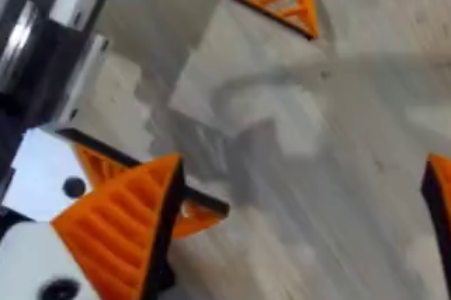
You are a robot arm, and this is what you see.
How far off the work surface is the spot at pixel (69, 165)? 187 mm
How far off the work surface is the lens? 409 mm
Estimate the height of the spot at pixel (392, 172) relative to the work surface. 0 mm
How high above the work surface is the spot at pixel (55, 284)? 326 mm
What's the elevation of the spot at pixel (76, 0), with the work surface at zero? 197 mm
